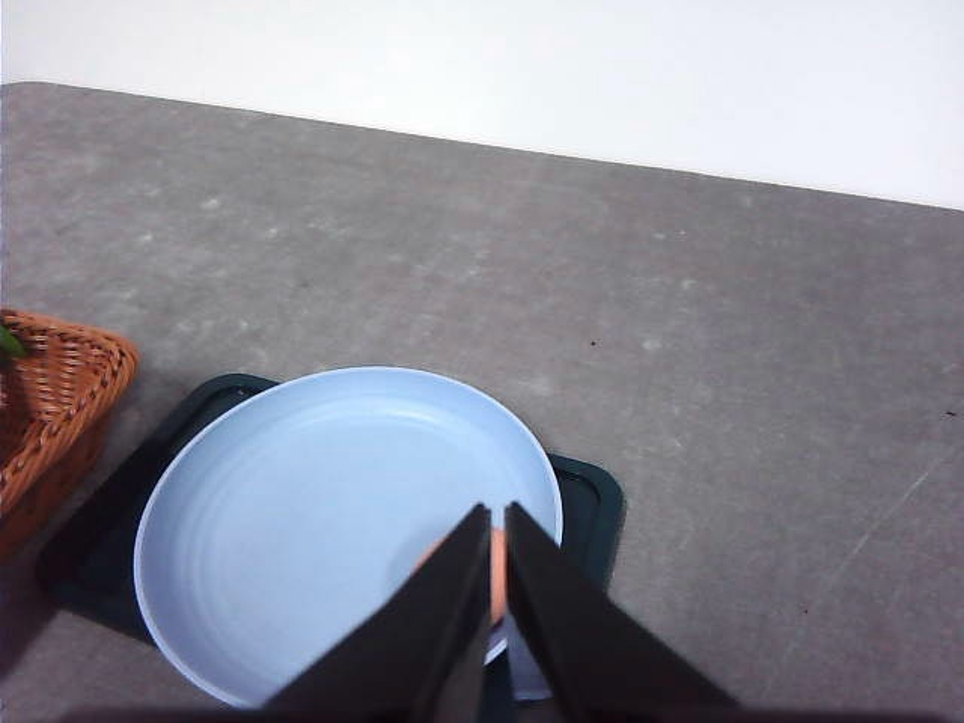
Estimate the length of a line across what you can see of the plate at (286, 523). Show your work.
Physical size ≈ 19.8 cm
Opposite edges: (142, 614), (510, 412)
Size in pixels = sqrt((510 - 142)^2 + (614 - 412)^2) = 420 px
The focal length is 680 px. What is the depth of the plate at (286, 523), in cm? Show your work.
Distance from the camera = focal length * physical size / size in pixels = 680 * 19.8 / 420 = 32.1 cm
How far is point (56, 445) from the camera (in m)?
0.325
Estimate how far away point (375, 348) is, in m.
0.472
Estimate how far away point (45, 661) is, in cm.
30.5
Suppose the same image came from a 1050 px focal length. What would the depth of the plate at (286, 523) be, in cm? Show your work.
Distance from the camera = focal length * physical size / size in pixels = 1050 * 19.8 / 420 = 49.5 cm
